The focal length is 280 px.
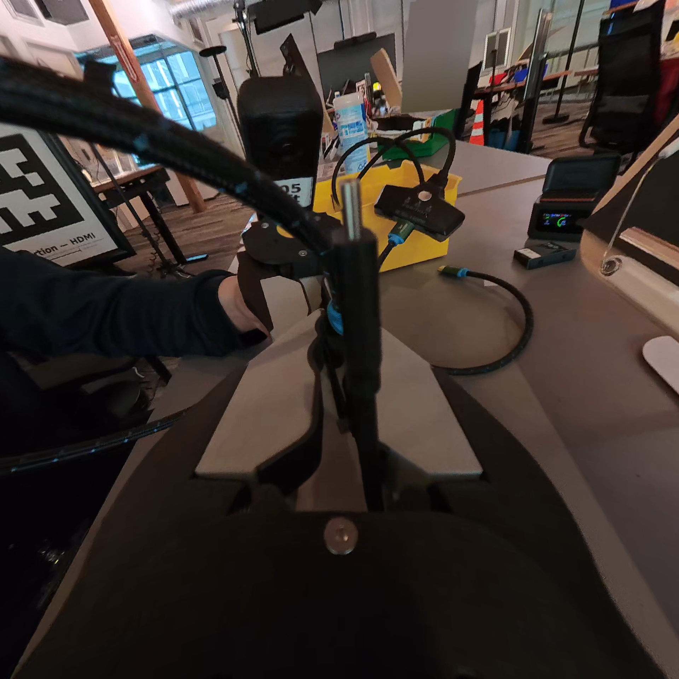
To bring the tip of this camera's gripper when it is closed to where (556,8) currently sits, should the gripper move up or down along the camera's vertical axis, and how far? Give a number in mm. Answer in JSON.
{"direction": "up", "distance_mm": 5190}

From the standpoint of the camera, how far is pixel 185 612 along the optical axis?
4.1cm

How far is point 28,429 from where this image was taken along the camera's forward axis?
1.073 ft

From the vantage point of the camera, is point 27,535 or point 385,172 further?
point 385,172

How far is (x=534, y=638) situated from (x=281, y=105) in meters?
0.200

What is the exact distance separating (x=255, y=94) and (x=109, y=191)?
2.245 meters

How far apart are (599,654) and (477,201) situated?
0.664 m

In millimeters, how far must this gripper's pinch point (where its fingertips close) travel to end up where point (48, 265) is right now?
393

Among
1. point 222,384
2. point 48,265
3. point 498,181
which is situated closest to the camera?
point 222,384

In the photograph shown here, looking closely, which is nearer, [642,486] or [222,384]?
[222,384]

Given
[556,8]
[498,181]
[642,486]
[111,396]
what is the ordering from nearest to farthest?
[642,486], [498,181], [111,396], [556,8]

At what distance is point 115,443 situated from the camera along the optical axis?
0.615 feet

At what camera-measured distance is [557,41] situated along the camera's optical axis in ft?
14.487

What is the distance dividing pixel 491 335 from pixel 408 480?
259mm

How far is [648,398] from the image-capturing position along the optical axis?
8.07 inches

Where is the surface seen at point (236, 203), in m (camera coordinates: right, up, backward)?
(-1.695, 2.243, -4.699)

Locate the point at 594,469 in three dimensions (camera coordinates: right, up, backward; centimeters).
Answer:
(15.9, -8.1, -17.8)

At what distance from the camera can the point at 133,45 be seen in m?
4.292

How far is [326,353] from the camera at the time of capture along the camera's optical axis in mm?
146

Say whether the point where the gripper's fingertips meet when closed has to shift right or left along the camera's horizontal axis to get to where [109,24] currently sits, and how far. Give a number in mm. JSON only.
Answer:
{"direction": "left", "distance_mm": 2675}

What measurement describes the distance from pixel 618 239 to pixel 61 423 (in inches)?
24.08

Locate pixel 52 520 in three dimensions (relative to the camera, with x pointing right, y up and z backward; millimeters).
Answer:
(-317, -201, -315)

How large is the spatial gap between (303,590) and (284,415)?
0.040 meters

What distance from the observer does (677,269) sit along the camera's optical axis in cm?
15.7

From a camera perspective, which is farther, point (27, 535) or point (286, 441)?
point (27, 535)

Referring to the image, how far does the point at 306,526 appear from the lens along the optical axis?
0.051 metres

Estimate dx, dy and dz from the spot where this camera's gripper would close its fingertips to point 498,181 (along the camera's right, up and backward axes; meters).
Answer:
(0.352, 0.334, -0.476)
